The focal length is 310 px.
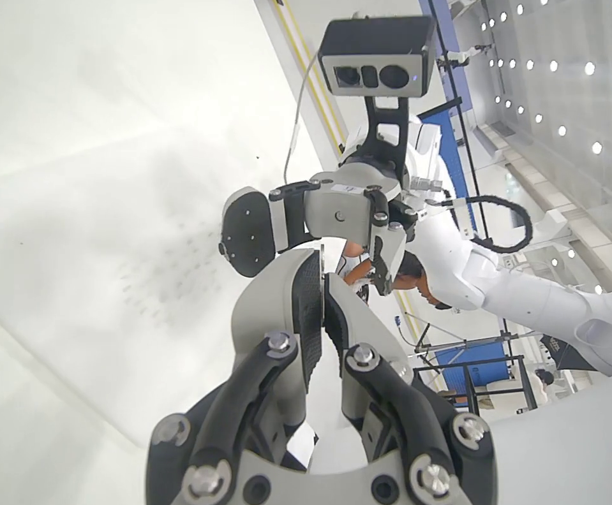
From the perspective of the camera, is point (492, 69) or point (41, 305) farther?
point (492, 69)

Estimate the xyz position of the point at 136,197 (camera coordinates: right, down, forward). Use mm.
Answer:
(-144, -46, 272)

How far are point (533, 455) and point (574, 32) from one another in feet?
20.384

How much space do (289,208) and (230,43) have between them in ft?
1.276

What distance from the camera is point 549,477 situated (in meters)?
0.284

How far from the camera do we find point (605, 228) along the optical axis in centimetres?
450.1

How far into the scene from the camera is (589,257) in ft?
14.915

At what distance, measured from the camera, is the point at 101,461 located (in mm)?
192

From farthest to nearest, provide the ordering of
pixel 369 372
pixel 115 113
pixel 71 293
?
pixel 115 113
pixel 71 293
pixel 369 372

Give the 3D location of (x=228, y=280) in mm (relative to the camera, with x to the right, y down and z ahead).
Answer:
(-85, 31, 344)

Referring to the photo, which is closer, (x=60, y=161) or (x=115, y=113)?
(x=60, y=161)

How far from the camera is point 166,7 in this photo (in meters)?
0.368

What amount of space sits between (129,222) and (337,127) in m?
3.222

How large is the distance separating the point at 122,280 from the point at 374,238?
0.193 m

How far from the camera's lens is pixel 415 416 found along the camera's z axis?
65 mm

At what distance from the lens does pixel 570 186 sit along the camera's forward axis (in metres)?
4.957

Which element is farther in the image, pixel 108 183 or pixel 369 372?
pixel 108 183

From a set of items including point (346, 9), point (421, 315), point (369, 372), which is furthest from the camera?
point (421, 315)

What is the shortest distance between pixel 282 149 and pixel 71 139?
0.357 meters

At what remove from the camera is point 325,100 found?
10.180ft

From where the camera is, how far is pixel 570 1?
3.909m

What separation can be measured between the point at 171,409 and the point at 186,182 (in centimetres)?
21.7

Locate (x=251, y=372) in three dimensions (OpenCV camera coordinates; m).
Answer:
(-0.015, 0.032, 0.081)
